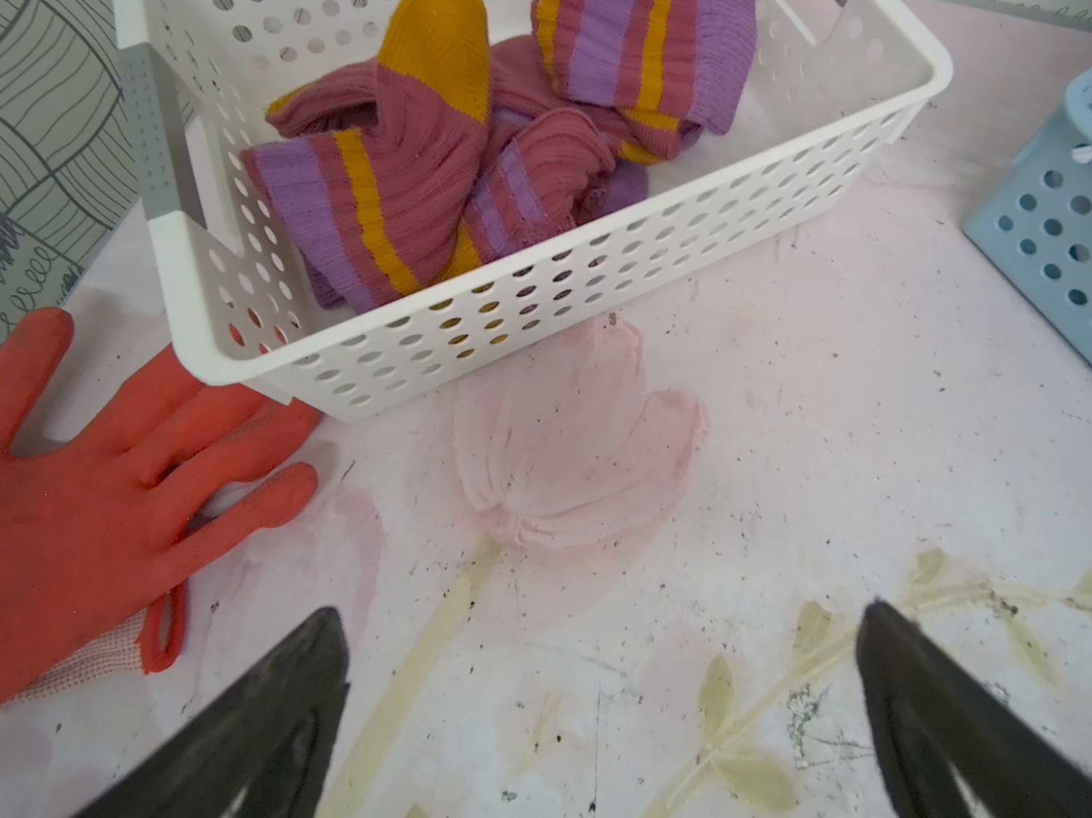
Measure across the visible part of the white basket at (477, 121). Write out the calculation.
True size ≈ 29.5 cm
Opposite edges: (144, 200), (916, 19)
Apparent size = √((916 − 144)² + (200 − 19)²) = 793 px
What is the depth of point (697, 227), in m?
0.216
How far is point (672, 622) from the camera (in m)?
0.204
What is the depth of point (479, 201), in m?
0.216
